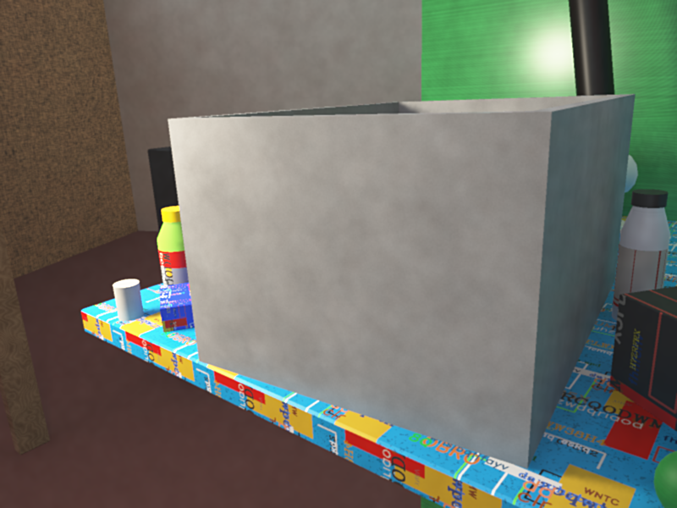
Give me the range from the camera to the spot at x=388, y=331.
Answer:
0.374 meters.
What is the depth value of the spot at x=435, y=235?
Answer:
0.335 meters.
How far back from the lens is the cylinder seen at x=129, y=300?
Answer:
0.597 meters.
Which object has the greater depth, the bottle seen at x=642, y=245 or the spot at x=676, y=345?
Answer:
The bottle seen at x=642, y=245.
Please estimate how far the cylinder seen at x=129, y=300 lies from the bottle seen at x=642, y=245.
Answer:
0.533 meters.
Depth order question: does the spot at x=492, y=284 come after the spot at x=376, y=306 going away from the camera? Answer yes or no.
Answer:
No.
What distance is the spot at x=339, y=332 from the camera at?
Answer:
0.398 meters.
